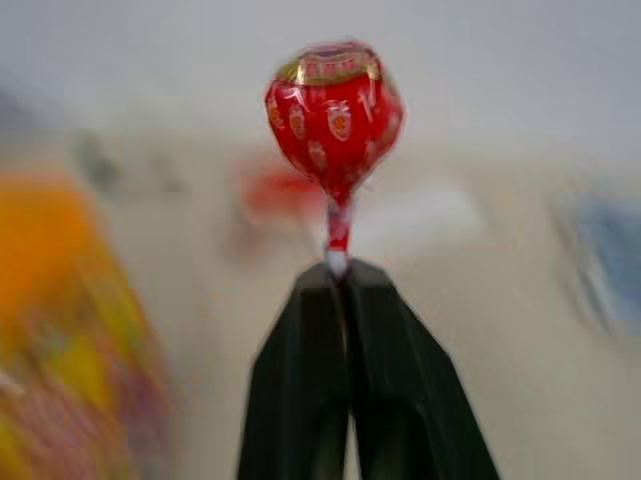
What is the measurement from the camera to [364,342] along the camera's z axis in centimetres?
6.6

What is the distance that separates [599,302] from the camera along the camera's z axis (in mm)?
354

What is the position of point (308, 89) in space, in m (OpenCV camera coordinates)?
(-0.002, -0.033, 0.087)

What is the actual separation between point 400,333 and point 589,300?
1.230 feet

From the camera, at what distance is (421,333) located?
6.9 cm

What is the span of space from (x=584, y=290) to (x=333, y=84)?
0.382m

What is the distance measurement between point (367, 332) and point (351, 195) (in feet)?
0.126

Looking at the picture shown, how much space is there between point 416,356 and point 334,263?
31 mm

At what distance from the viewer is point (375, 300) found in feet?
0.240

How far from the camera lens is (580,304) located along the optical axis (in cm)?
35.4

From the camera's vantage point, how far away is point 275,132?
0.307ft

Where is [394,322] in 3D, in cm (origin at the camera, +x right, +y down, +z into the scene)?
(1.4, 1.5, 6.9)

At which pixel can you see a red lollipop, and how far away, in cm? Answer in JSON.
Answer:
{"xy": [335, 106], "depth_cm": 8.4}

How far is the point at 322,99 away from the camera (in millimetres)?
85

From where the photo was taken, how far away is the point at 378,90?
0.087 meters
